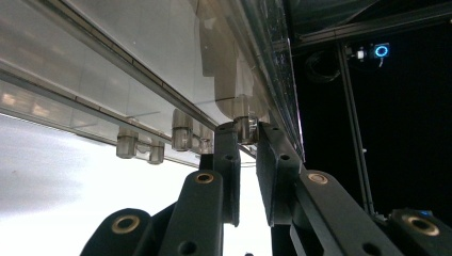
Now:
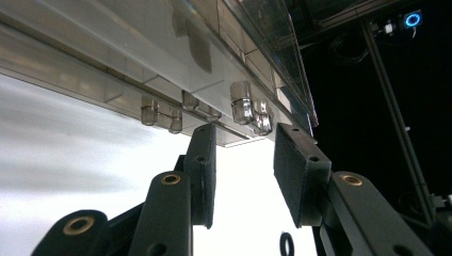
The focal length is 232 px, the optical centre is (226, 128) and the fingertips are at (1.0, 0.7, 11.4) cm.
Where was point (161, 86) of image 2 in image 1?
[147, 121]
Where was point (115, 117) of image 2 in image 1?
[82, 144]
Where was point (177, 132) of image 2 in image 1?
[157, 163]
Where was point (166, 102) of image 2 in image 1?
[149, 134]
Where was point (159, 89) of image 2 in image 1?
[143, 122]
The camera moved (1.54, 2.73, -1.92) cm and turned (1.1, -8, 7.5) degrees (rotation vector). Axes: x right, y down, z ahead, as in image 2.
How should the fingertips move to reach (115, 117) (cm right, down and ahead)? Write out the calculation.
Same point in image 1: (82, 144)
Lens distortion: small
Corrected for the turn = (82, 144) rotated by (-1.1, 8, -7.5) degrees = (126, 163)
Disparity in y = 163 - 117 = 46 px
Pixels from centre = 163 - 128 = 35 px
Depth = (focal length * move down - pixels from centre * move ahead) / disparity = (232 * 2.73 - 35 * (-1.92)) / 46 = (633.36 - (-67.2)) / 46 = 700.56 / 46 = 15.2 cm
Right of the camera = (x - centre x) * depth / focal length = (115 - 226) * 15.2 / 232 = -7.3 cm
Down from the camera = (y - centre y) * depth / focal length = (117 - 128) * 15.2 / 232 = -0.7 cm
Offset = (right, down, depth) - fingertips = (-7.3, -0.7, 15.2) - (1.0, 0.7, 11.4) = (-8.3, -1.4, 3.8) cm
Would the fingertips close on that exact spot? no
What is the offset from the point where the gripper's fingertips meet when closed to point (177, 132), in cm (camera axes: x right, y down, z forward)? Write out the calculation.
Same point in image 1: (157, 163)
Lens distortion: small
Corrected for the turn = (157, 163) rotated by (-1.1, 8, -7.5) degrees = (196, 173)
Disparity in y = 173 - 132 = 41 px
Pixels from centre = 173 - 128 = 45 px
Depth = (focal length * move down - pixels from centre * move ahead) / disparity = (232 * 2.73 - 45 * (-1.92)) / 41 = (633.36 - (-86.4)) / 41 = 719.76 / 41 = 17.6 cm
Right of the camera = (x - centre x) * depth / focal length = (177 - 226) * 17.6 / 232 = -3.7 cm
Down from the camera = (y - centre y) * depth / focal length = (132 - 128) * 17.6 / 232 = 0.3 cm
Offset = (right, down, depth) - fingertips = (-3.7, 0.3, 17.6) - (1.0, 0.7, 11.4) = (-4.7, -0.4, 6.2) cm
Would the fingertips close on that exact spot? no
